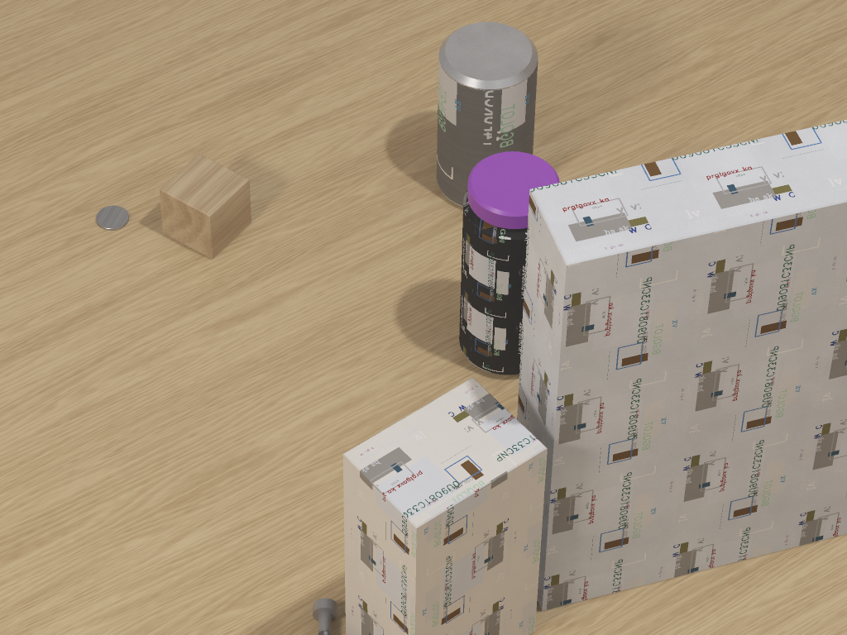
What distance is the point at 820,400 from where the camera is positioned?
1.65m

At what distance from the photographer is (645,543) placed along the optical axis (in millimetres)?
1704

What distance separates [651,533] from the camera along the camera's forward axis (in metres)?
1.70

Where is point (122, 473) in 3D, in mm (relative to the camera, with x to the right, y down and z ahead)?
(-191, 99, 1791)

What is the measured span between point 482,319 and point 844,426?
257 millimetres

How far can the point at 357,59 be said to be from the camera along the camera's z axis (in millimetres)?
2054

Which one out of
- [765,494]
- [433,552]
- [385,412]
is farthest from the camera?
[385,412]

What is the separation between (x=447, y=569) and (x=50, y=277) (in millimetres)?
442

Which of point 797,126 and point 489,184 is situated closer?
point 489,184

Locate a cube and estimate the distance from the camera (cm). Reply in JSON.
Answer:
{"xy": [205, 206], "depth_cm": 189.1}

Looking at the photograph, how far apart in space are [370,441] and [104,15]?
614 mm

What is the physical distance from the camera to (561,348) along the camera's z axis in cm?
154.4

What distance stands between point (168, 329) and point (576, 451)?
1.215 feet

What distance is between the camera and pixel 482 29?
1.90 m

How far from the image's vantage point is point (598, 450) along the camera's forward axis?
1.62 metres

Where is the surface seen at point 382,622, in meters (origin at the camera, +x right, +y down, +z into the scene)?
(-0.024, 0.177, 1.648)

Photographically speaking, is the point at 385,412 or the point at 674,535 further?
the point at 385,412

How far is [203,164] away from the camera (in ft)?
6.29

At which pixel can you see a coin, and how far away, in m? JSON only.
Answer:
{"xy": [112, 217], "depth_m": 1.940}
